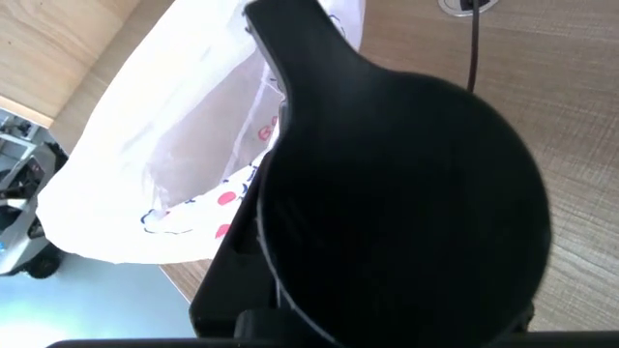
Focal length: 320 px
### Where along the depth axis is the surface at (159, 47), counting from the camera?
Approx. 12 in

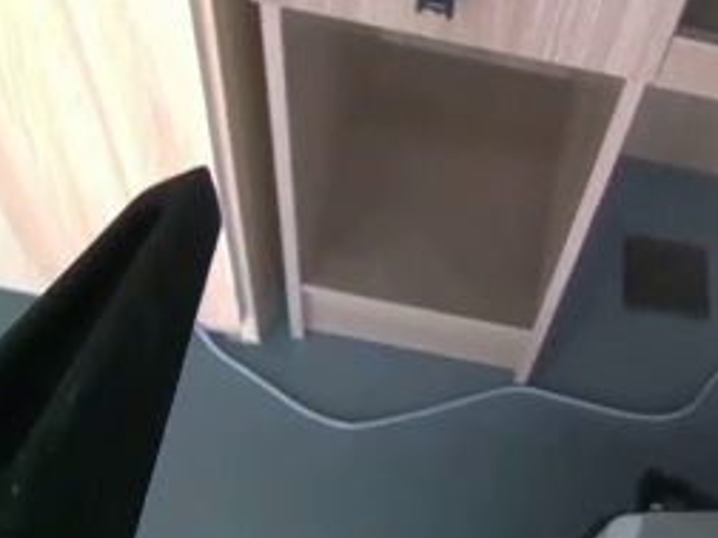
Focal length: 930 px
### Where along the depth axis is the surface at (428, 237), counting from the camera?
Approx. 40 in

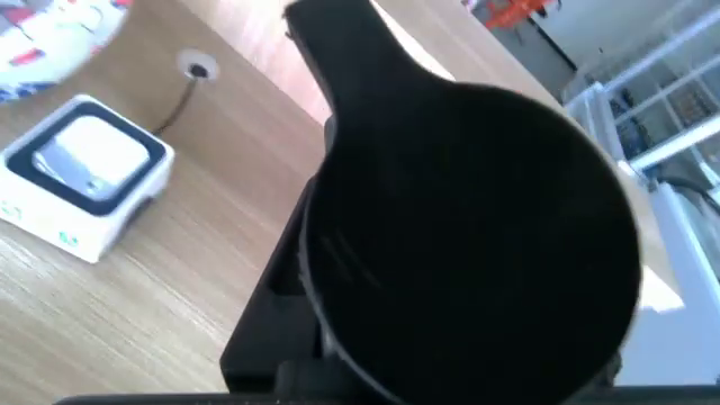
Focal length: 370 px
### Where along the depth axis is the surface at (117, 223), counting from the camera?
Approx. 13 in

